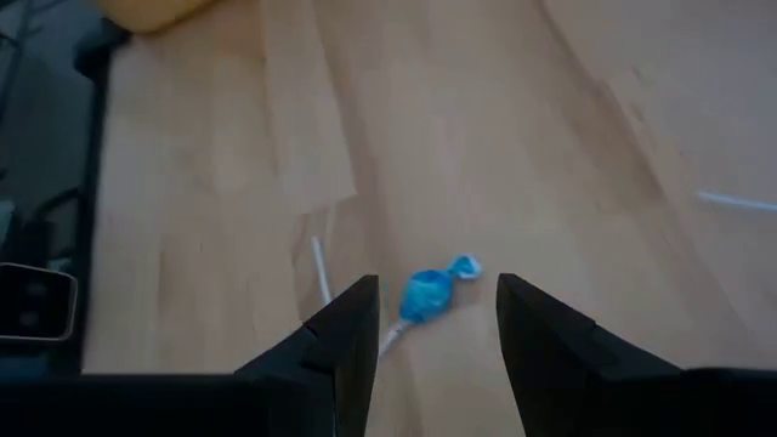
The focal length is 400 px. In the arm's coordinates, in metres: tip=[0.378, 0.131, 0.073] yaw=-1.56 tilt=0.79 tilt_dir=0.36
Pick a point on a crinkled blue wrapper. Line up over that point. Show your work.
Crinkled blue wrapper: pixel (426, 295)
Spot straight below the gripper: (473, 322)
Offset right in the picture ≈ -0.018 m
Offset up in the picture ≈ 0.011 m
Picture right, in the arm's axes = (cos(yaw), sin(yaw)) = (cos(-1.56), sin(-1.56)) = (0.011, -1.000)
Picture up, in the arm's axes = (-sin(yaw), cos(yaw)) = (1.000, 0.011)
Move = offset right · picture right + offset up · picture up = -0.018 · (0.011, -1.000) + 0.011 · (1.000, 0.011) = (0.011, 0.018) m
Goal = tip + move = (0.378, 0.131) + (0.011, 0.018) = (0.389, 0.149) m
Length of the move = √(0.011² + 0.018²) = 0.021 m
Already lined up (within 0.02 m)? 0.021 ≥ 0.02, so no
